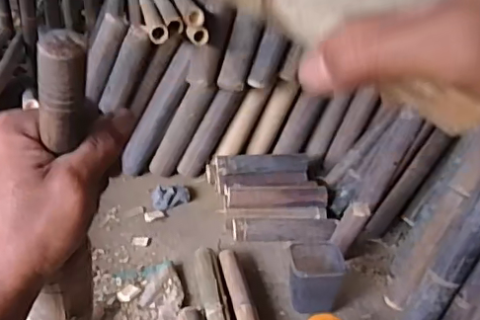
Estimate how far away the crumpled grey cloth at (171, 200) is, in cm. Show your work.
Edges: (151, 199), (191, 199)
Real size ≈ 11.7 cm
Apparent size = 191 - 151 = 40 px
Focal length ≈ 550 px
Distance from the camera = focal length · real size / apparent size = 550 · 11.7 / 40 = 160.9 cm
